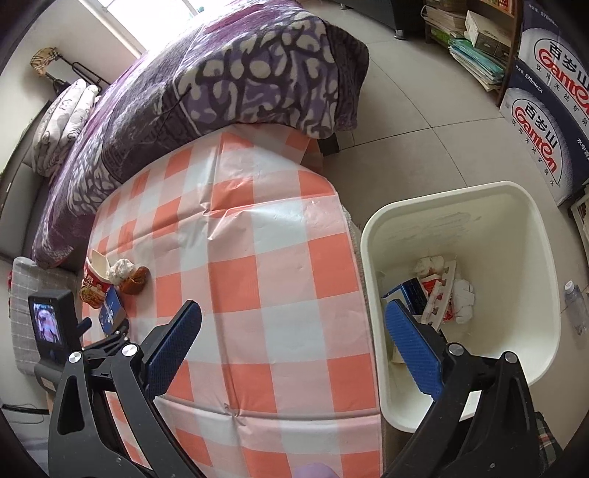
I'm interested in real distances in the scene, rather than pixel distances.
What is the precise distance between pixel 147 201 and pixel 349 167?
442 mm

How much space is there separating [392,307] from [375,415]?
0.132 m

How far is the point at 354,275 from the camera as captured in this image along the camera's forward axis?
0.626ft

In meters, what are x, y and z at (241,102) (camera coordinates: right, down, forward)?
(-0.087, -0.227, 0.317)

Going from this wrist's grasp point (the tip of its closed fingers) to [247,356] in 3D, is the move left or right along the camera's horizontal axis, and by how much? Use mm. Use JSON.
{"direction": "left", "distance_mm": 48}

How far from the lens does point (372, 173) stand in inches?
19.43

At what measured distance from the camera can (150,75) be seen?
0.373 meters

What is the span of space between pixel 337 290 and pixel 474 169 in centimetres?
51.0

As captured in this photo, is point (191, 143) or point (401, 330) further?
point (191, 143)

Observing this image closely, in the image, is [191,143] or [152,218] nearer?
[152,218]

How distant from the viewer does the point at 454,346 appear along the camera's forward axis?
2.50 inches

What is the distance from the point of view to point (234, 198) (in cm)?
26.4

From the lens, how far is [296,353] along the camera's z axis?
18.7cm

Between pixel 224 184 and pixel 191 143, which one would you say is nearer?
pixel 224 184

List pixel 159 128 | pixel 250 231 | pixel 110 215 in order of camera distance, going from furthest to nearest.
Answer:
pixel 110 215
pixel 159 128
pixel 250 231

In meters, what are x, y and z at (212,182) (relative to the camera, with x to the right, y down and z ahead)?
(-0.109, -0.077, 0.282)

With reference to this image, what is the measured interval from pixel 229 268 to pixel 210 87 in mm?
298

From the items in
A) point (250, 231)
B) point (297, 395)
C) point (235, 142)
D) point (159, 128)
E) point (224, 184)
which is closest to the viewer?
point (297, 395)

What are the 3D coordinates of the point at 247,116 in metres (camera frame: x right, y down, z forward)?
(-0.079, -0.211, 0.341)

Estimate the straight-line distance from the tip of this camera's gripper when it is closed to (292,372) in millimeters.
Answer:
100

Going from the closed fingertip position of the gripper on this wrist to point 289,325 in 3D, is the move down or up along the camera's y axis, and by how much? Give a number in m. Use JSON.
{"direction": "down", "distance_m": 0.041}

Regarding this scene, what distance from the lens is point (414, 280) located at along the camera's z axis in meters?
0.364

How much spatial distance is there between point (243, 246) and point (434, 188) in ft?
1.434

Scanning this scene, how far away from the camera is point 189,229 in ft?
0.864

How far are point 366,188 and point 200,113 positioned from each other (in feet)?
1.241

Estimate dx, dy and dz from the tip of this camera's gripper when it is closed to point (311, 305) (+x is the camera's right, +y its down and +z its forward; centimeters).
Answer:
(1.4, 2.1, 6.7)

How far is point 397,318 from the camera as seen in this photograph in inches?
3.69
